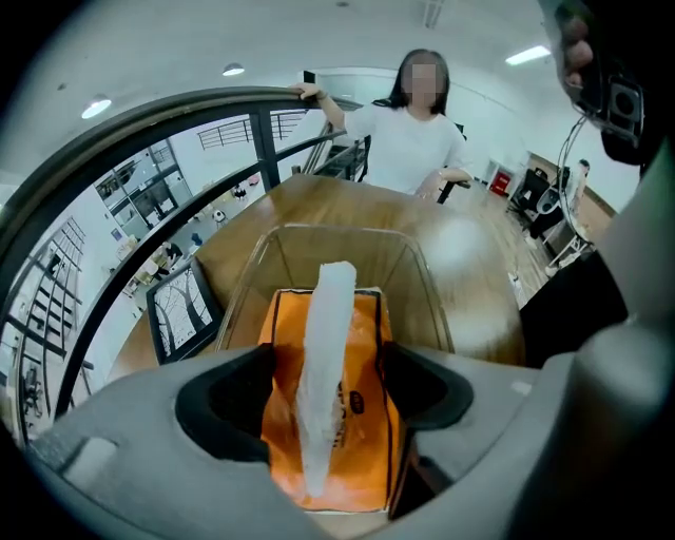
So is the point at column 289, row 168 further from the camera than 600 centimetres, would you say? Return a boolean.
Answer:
False
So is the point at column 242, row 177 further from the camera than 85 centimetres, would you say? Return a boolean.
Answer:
False
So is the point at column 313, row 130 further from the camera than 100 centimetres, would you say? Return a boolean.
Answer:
True
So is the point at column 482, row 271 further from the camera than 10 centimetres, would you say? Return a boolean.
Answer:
True
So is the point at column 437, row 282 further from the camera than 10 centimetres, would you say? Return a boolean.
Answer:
True
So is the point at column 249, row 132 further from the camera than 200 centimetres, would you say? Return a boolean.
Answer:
True
